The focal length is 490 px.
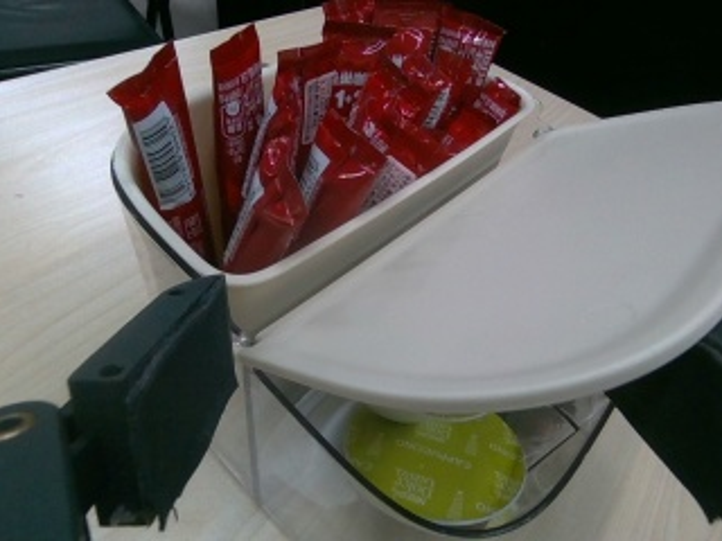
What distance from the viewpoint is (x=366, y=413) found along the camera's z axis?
15.3cm

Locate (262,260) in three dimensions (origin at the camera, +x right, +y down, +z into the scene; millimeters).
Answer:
(-26, -3, 129)

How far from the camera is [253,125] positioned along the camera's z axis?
15.9 cm

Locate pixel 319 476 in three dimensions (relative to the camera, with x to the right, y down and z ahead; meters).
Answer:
(-0.014, 0.068, 0.161)

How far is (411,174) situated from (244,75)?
59mm

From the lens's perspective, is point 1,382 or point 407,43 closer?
point 407,43

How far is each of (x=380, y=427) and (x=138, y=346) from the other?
0.095 meters

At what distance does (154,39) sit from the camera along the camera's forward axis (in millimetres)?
941

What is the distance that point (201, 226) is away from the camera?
0.549ft

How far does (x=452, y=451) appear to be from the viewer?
14.2 centimetres

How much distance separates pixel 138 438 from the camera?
6.3 centimetres

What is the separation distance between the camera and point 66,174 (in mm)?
322

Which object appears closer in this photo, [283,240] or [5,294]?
[283,240]

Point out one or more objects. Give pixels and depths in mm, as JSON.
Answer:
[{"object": "container", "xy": [432, 483], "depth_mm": 132}, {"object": "red sachets", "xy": [341, 145], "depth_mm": 137}]

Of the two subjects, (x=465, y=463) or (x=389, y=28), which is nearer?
(x=465, y=463)

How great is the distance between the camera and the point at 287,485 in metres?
0.174

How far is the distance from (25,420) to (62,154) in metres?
0.332

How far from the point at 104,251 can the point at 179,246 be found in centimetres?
19.7
